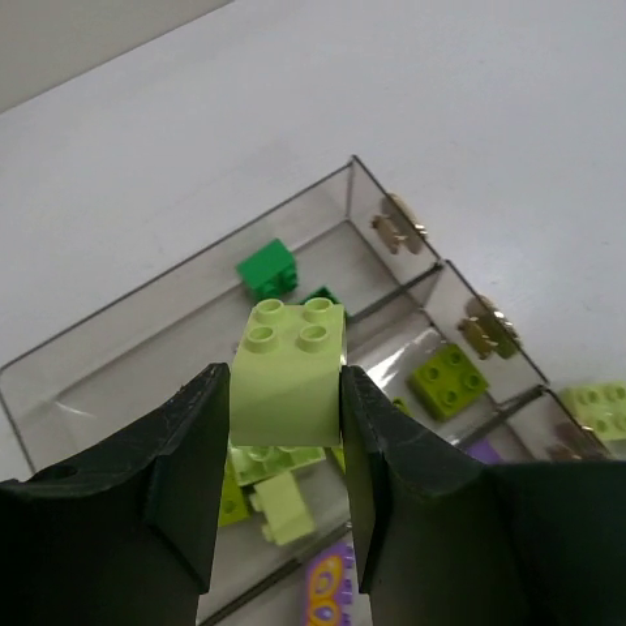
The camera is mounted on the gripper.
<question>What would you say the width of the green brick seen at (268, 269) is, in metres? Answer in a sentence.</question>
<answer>The true width of the green brick seen at (268, 269) is 0.032 metres.</answer>
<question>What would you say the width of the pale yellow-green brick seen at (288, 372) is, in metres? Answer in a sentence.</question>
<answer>The true width of the pale yellow-green brick seen at (288, 372) is 0.031 metres.</answer>
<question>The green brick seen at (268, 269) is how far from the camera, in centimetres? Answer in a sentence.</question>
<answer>The green brick seen at (268, 269) has a depth from the camera of 29.4 centimetres.</answer>
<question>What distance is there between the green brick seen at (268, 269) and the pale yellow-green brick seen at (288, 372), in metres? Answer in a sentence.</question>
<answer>The distance from the green brick seen at (268, 269) to the pale yellow-green brick seen at (288, 372) is 0.160 metres.</answer>
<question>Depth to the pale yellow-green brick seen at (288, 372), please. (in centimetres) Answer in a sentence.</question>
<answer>Relative to the camera, the pale yellow-green brick seen at (288, 372) sits at a depth of 14.2 centimetres.</answer>
